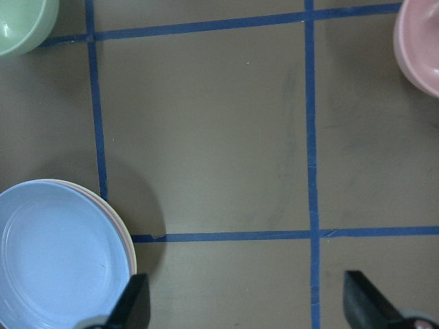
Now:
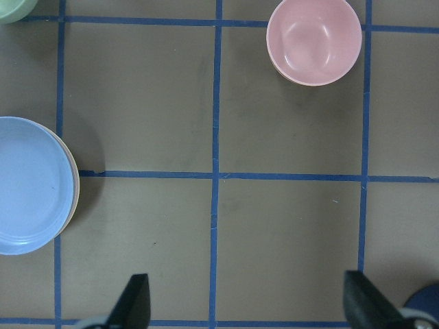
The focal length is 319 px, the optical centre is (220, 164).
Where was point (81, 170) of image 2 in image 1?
[135, 235]
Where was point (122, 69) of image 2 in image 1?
[176, 98]
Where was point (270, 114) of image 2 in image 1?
[392, 143]
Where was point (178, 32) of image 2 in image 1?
[250, 37]
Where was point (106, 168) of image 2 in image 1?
[167, 231]
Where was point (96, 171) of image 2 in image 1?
[154, 235]
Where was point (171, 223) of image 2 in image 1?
[257, 299]
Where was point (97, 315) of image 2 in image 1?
out of view
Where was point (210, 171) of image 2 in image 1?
[308, 228]
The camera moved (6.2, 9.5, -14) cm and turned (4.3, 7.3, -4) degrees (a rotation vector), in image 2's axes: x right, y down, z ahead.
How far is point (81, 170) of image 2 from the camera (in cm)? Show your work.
Match in image 1: (135, 235)
Lens distortion: small
With the camera's turn undone = (135, 235) rotated by (-4.3, -7.3, 4) degrees = (81, 256)
Shift in y = 256 - 170 = 86 px
Pixels from centre = 256 - 164 = 92 px
Depth = (focal length · move down - pixels from centre · move ahead) / shift = (319 · 9.5 - 92 · (-14)) / 86 = (3030.5 - (-1288)) / 86 = 4318.5 / 86 = 50.2 cm
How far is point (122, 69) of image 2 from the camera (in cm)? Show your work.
Match in image 1: (176, 98)
Lens distortion: small
With the camera's turn undone = (176, 98) rotated by (-4.3, -7.3, 4) degrees = (138, 117)
Shift in y = 117 - 69 = 48 px
Pixels from centre = 117 - 164 = -47 px
Depth = (focal length · move down - pixels from centre · move ahead) / shift = (319 · 9.5 - (-47) · (-14)) / 48 = (3030.5 - 658) / 48 = 2372.5 / 48 = 49.4 cm
